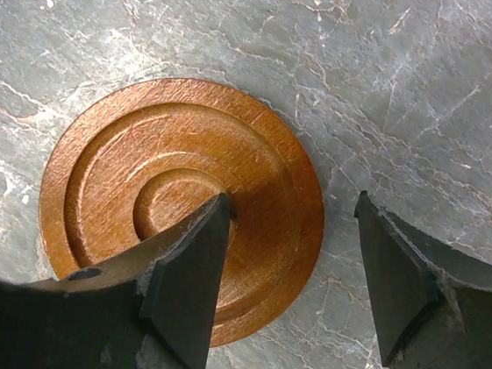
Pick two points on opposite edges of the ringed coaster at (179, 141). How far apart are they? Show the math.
Physical span ≈ 11.3 cm
Opposite edges: (57, 142), (316, 259)
Apparent span = √((316 - 57)² + (259 - 142)²) = 284 px
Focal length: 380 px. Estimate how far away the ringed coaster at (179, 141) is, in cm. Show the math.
Distance = focal length × physical span / apparent span = 380 × 11.3 / 284 = 15.1 cm
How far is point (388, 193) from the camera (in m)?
0.16
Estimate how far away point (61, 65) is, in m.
0.14
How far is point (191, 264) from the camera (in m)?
0.10
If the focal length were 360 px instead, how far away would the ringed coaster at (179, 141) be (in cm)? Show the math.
Distance = focal length × physical span / apparent span = 360 × 11.3 / 284 = 14.3 cm
